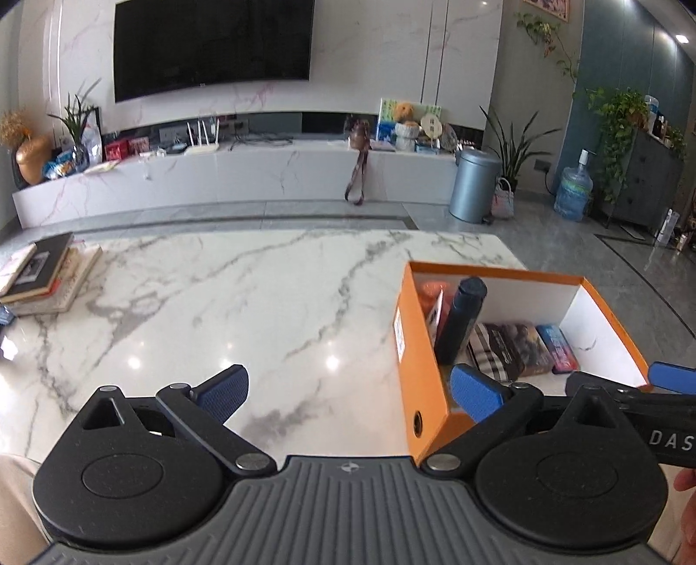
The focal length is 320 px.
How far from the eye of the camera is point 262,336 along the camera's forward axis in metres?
0.431

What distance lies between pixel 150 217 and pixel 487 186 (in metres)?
1.916

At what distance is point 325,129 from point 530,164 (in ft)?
5.129

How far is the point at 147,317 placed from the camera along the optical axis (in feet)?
1.421

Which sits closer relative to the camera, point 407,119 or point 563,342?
point 563,342

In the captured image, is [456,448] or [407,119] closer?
[456,448]

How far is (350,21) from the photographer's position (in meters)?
1.385

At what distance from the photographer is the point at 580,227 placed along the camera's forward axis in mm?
2031

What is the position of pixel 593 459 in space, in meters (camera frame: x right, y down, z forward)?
(0.054, 0.037, 0.049)

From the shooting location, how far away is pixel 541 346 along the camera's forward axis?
1.346 feet

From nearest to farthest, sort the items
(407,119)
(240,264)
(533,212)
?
(240,264)
(407,119)
(533,212)

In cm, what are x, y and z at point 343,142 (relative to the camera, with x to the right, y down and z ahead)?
(-3.6, -89.2, 181.8)

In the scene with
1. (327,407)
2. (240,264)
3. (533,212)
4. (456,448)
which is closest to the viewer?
(456,448)

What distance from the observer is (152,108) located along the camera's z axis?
1.500m

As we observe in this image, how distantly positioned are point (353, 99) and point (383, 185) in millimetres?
567

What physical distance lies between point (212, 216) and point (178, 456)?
1753 mm

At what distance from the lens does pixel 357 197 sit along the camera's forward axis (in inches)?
71.97

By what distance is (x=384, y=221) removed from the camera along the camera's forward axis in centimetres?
167.0

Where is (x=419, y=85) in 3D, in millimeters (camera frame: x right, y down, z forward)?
(431, -1257, 1679)

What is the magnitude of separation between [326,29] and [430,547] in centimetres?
204.8

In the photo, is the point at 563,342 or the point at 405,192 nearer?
the point at 563,342

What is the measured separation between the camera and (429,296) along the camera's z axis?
36.4 cm

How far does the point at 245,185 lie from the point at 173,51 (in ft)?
3.163
